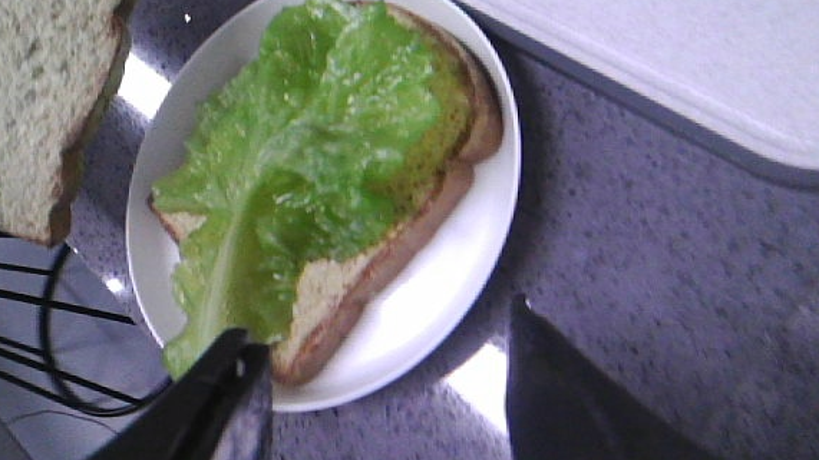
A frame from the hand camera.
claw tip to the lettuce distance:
0.147 m
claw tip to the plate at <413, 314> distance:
0.147 m
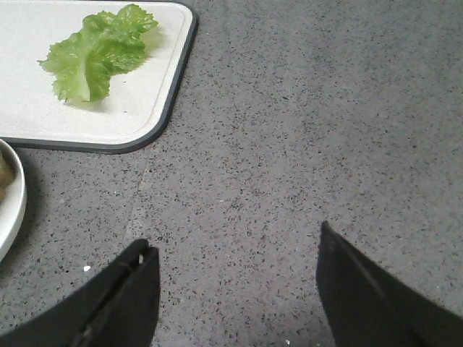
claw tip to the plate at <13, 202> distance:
0.255 m
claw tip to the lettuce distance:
0.344 m
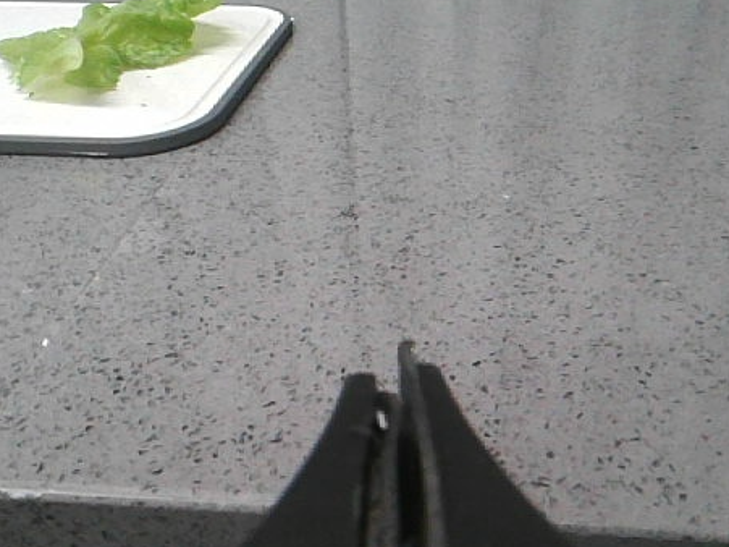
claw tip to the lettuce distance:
0.410 m
